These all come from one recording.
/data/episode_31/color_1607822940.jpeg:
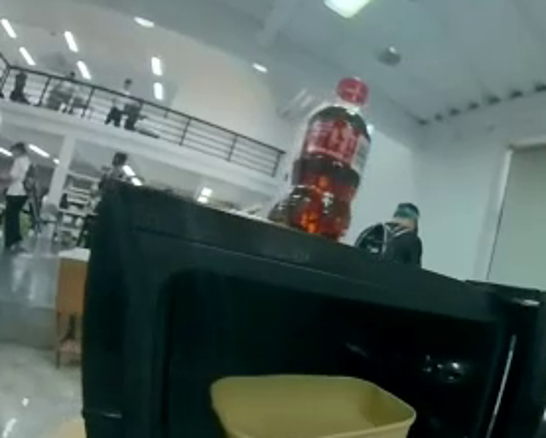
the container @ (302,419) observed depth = 0.25m.
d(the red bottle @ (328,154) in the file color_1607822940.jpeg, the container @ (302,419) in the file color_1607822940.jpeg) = 0.24m.
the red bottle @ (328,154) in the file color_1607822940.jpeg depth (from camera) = 0.25m.
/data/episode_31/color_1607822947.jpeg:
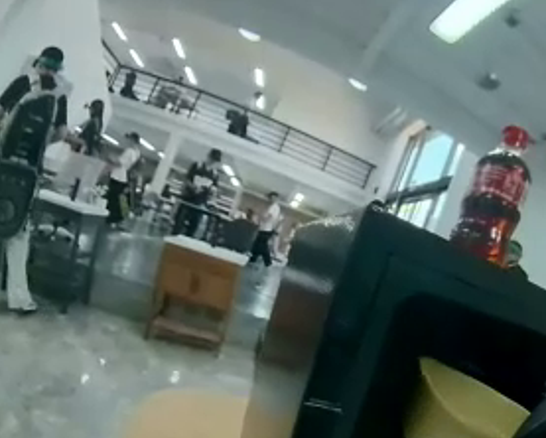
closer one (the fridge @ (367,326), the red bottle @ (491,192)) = The fridge.
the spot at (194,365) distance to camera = 2.05m.
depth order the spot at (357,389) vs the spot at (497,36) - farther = The spot at (497,36).
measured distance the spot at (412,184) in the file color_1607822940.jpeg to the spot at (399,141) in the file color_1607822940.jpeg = 0.51m.
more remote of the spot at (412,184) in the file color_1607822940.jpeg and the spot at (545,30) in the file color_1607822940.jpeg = The spot at (412,184) in the file color_1607822940.jpeg.
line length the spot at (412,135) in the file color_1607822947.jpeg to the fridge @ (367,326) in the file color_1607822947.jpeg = 5.35m.
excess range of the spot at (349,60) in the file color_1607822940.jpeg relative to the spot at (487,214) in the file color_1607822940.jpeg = 0.60m.
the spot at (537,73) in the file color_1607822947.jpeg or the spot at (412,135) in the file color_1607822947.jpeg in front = The spot at (537,73) in the file color_1607822947.jpeg.
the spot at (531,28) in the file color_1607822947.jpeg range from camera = 1.38m.
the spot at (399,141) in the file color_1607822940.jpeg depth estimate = 3.10m.
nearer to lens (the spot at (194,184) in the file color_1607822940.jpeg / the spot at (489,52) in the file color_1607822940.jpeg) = The spot at (489,52) in the file color_1607822940.jpeg.
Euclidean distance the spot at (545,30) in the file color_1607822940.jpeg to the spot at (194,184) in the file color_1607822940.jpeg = 4.93m.
